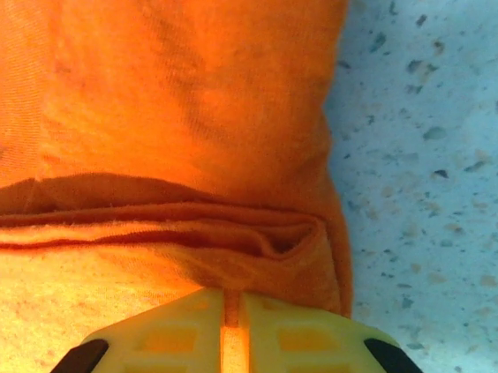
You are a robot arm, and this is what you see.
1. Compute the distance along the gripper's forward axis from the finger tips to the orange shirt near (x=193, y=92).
0.6 centimetres
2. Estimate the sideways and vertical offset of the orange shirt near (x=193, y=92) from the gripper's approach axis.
left: 0.9 centimetres, up: 5.5 centimetres
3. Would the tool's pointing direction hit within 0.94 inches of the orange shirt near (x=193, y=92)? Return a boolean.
false
